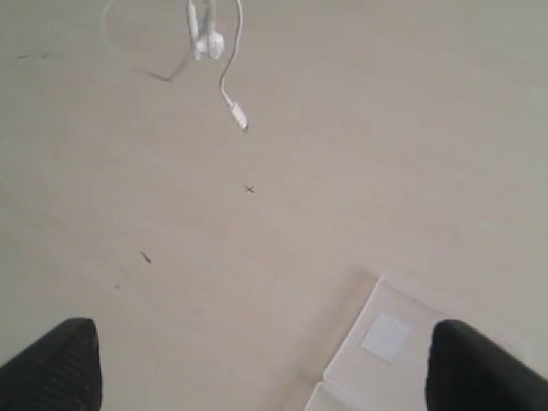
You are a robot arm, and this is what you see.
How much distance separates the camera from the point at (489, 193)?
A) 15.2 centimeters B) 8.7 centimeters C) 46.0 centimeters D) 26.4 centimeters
C

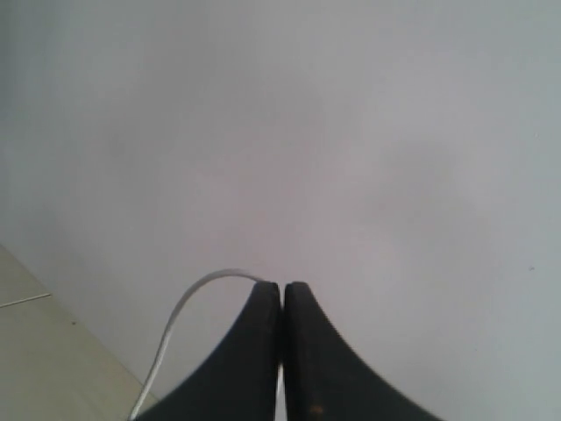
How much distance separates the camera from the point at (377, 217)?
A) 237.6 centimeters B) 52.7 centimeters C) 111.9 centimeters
B

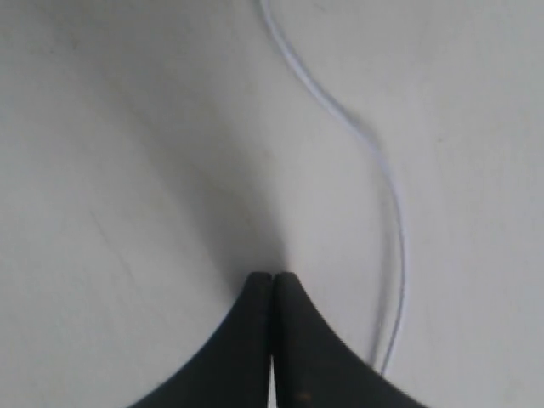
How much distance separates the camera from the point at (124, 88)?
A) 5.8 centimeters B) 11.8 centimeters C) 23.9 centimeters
B

